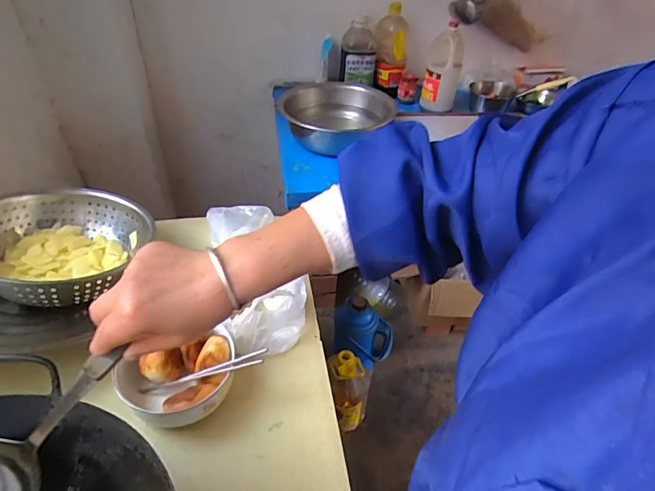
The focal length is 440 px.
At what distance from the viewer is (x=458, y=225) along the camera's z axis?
364 millimetres

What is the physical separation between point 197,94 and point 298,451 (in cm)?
134.2

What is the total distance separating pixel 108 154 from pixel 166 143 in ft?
0.736

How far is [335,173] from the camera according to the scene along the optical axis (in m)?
1.184

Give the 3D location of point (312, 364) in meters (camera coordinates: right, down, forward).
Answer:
(-0.026, 0.208, 0.777)

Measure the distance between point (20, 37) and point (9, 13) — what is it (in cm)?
5.7

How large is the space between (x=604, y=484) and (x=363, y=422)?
130.1 cm

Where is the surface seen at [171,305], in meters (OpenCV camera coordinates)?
(-0.123, 0.047, 0.350)

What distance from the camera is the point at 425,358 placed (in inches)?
62.85

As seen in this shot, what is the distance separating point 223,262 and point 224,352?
0.356 metres

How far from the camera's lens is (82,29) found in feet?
4.161

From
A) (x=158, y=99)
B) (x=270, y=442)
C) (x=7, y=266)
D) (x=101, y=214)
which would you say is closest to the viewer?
(x=270, y=442)

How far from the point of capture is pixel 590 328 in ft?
0.754

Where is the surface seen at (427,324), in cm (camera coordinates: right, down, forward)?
(36.9, 29.3, 163.8)

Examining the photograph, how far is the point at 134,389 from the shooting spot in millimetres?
699

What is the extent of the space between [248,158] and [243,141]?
84 millimetres

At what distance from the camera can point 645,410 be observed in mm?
178

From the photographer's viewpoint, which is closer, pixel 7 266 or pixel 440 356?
pixel 7 266

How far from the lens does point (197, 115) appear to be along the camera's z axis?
65.70 inches

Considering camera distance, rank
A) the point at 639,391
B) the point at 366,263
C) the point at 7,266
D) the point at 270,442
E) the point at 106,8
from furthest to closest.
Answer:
the point at 106,8
the point at 7,266
the point at 270,442
the point at 366,263
the point at 639,391

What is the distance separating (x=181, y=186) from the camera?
69.52 inches

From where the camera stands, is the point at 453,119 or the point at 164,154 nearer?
the point at 453,119

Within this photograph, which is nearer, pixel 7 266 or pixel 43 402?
pixel 43 402
